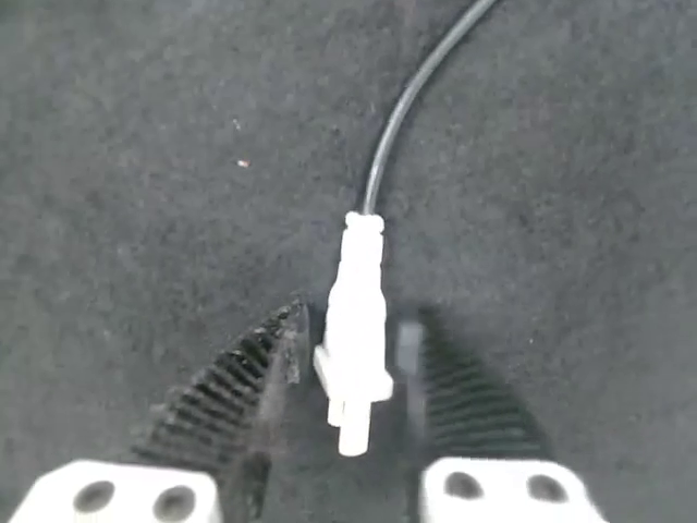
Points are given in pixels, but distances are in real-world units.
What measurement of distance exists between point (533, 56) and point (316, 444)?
110 mm

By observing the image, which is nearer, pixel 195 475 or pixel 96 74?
pixel 195 475

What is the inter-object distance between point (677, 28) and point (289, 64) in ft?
0.272

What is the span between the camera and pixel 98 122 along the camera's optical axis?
0.337 feet

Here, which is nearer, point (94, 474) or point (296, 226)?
point (94, 474)

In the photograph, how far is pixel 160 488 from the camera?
7.3cm

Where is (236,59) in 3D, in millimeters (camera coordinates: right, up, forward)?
(-25, 41, 100)

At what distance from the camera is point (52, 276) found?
11.3 cm

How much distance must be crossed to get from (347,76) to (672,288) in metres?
0.095

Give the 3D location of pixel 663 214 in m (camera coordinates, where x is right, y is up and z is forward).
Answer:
(0.073, 0.011, 0.118)

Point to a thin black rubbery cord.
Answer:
(410, 98)

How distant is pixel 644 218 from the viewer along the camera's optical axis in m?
0.118

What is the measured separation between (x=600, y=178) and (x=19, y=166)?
12.9cm

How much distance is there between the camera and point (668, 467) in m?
0.142

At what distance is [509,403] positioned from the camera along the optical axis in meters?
0.094

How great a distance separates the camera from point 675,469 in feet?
0.469

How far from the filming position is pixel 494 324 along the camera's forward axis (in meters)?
0.126
